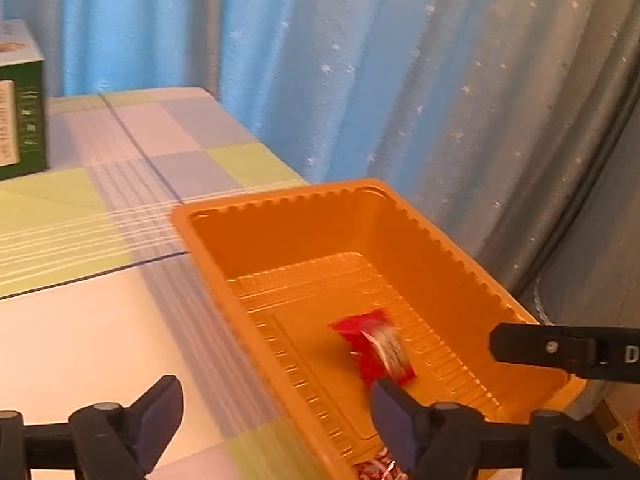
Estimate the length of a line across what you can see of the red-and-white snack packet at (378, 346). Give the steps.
Real span ≈ 3.5 cm
Edge pixels: (356, 361), (398, 335)
Span in pixels = √((398 - 356)² + (361 - 335)²) = 49 px
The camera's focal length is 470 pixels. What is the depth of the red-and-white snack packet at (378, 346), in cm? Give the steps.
Distance from the camera = focal length · real span / span in pixels = 470 · 3.5 / 49 = 33.6 cm
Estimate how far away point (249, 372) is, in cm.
31.9
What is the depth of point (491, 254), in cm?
129.7
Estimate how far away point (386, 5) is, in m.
0.726
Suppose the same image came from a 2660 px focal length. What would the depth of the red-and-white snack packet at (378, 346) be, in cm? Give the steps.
Distance from the camera = focal length · real span / span in pixels = 2660 · 3.5 / 49 = 190.0 cm
